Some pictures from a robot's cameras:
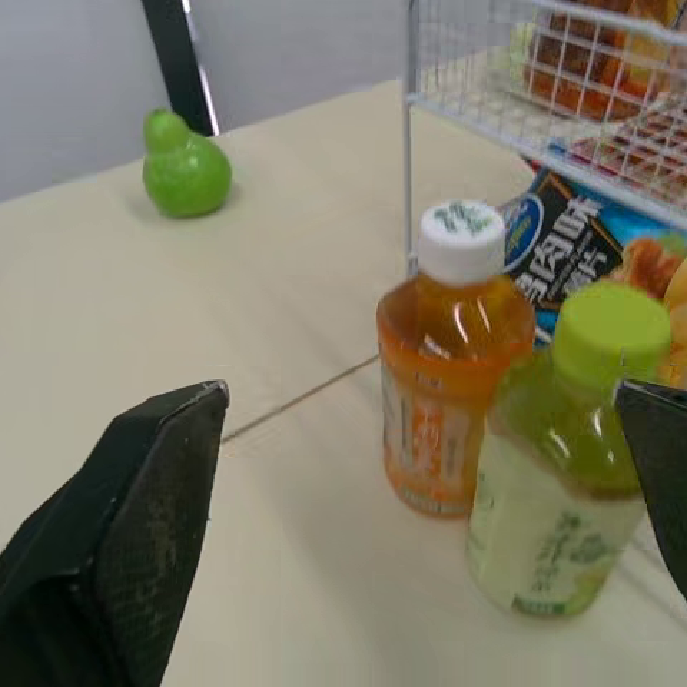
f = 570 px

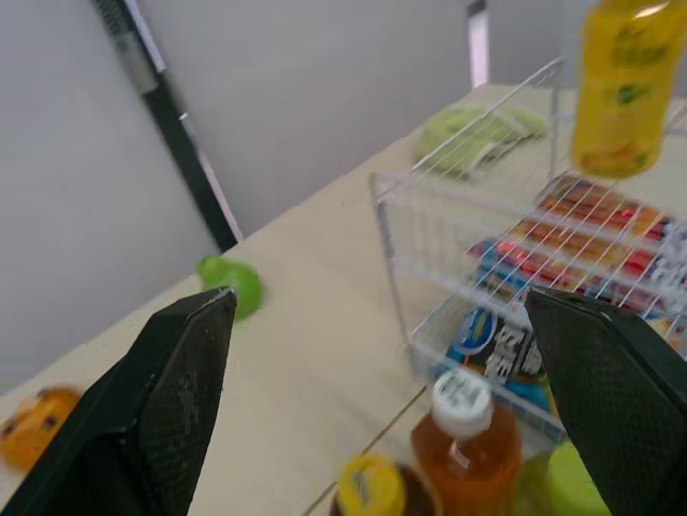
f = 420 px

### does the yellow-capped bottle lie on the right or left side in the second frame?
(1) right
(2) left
(1) right

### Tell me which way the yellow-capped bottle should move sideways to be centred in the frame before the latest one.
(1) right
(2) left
(2) left

